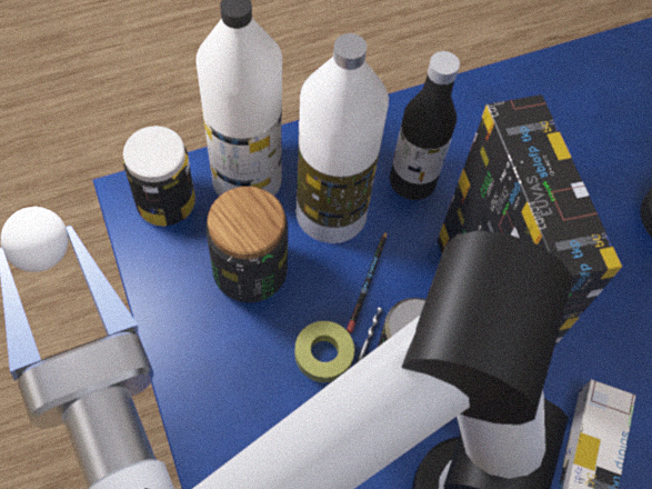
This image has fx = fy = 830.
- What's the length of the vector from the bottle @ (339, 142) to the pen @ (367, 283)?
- 8.8 inches
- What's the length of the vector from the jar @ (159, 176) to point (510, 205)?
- 15.1 inches
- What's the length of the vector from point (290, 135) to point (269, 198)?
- 8.4 inches
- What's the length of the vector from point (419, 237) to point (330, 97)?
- 11.5 inches
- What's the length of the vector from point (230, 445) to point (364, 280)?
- 9.7 inches
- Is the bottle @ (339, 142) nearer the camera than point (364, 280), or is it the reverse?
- the bottle @ (339, 142)
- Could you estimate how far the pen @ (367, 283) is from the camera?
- 38.7 inches
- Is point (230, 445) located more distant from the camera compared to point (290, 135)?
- no
